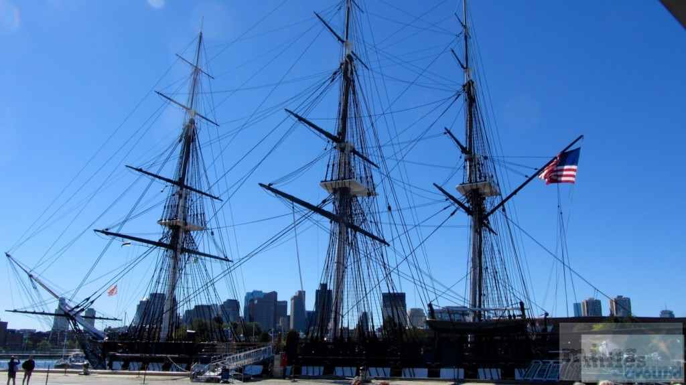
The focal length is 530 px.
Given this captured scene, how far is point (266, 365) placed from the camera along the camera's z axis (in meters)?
28.4

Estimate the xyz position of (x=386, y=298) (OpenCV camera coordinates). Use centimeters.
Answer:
(289, 713, 3525)

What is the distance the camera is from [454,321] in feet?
90.9

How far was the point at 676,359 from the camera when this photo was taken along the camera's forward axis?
17.5 m

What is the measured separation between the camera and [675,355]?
1786 centimetres

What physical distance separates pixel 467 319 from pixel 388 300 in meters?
5.78

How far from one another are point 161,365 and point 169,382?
13.6 metres

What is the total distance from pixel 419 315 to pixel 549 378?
4690 centimetres

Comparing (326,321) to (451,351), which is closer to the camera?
(451,351)

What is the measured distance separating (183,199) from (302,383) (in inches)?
1190

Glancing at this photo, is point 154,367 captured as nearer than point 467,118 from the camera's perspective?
Yes

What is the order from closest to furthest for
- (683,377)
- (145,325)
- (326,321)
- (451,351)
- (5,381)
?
(683,377)
(5,381)
(451,351)
(326,321)
(145,325)

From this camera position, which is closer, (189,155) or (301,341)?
(301,341)

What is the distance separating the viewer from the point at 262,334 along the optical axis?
2960 inches

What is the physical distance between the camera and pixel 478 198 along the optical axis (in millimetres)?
41625

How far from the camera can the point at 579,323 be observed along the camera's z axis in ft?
97.9

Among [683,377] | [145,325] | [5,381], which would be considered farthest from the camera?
[145,325]

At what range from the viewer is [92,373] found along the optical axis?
2927cm

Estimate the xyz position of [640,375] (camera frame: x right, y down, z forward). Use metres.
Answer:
(9.69, 5.95, 17.12)

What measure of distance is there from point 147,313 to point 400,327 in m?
26.3

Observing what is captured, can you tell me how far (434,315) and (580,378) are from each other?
9.74 meters

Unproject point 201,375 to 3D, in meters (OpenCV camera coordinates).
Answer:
(-6.60, 8.52, 24.53)

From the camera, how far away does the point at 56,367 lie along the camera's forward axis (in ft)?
148
